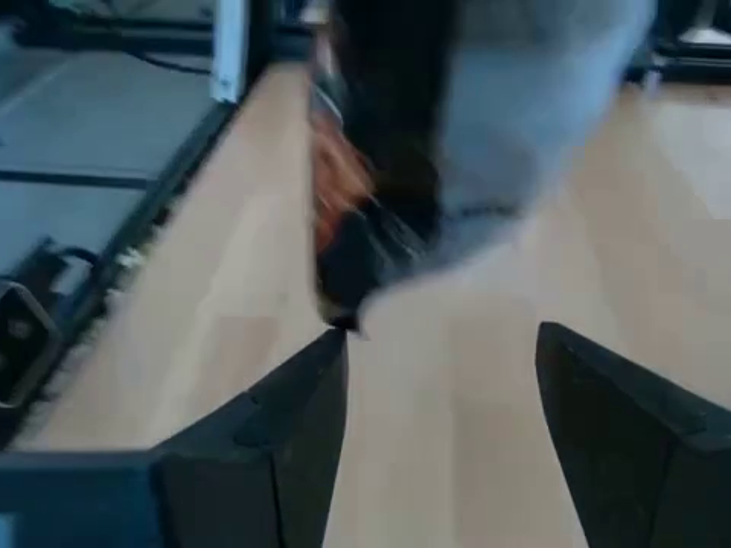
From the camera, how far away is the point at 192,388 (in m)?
0.24

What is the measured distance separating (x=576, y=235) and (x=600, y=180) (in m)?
0.08

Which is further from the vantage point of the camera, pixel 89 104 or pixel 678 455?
pixel 89 104

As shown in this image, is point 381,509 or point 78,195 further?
point 78,195

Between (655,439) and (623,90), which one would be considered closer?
(655,439)

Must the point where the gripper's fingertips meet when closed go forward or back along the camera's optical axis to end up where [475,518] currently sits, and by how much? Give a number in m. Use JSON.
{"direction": "forward", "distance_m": 0.088}

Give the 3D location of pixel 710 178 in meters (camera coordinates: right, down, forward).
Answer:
(0.271, -0.075, 0.374)

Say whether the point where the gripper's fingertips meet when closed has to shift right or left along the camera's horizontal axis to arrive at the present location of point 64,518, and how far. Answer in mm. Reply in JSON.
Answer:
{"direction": "left", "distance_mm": 38}

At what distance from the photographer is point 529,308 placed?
27.8cm

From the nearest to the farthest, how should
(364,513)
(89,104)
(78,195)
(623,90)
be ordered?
(364,513)
(623,90)
(78,195)
(89,104)

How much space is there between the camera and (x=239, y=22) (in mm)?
471

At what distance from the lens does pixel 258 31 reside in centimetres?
52.0

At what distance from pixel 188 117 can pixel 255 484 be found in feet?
1.45

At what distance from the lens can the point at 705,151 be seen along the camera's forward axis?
1.323 ft

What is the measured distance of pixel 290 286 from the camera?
0.29m

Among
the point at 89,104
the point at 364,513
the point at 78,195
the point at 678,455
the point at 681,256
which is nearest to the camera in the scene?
the point at 678,455

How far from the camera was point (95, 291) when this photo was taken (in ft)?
0.94

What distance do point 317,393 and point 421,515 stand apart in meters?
0.15

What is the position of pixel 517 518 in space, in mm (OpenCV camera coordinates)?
(61, 98, 196)

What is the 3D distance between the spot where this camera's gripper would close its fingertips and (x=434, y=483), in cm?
12.1

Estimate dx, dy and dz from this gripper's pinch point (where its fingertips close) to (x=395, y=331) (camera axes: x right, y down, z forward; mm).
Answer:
(0, 12, 158)

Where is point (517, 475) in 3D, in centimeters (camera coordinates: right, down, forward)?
(6.5, 8.6, 20.8)

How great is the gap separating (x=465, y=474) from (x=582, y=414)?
0.459 feet

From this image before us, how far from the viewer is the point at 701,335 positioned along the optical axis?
26.2 cm

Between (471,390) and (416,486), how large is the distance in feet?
0.18

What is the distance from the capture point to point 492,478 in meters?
0.21

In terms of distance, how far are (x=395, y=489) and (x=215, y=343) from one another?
0.12 m
